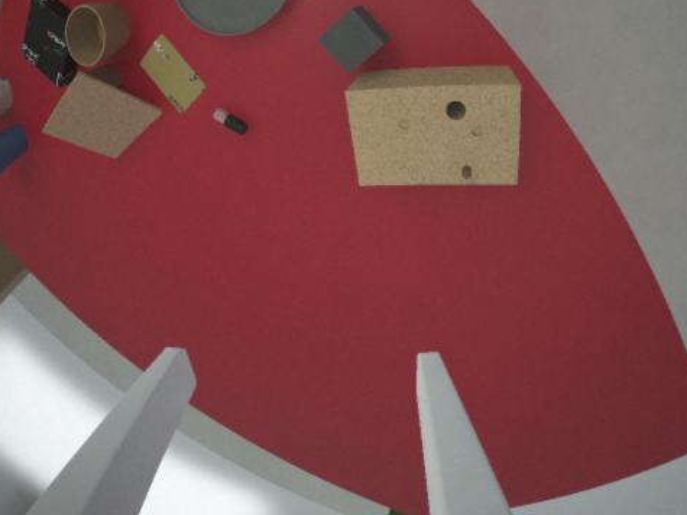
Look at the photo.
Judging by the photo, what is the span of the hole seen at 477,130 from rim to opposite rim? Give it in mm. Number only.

9

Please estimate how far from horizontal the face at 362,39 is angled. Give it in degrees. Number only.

0

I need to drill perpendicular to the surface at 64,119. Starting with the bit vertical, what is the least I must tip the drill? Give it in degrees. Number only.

40

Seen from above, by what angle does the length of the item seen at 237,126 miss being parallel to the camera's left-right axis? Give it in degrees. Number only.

29

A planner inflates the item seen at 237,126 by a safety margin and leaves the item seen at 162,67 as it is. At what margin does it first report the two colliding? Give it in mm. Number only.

28

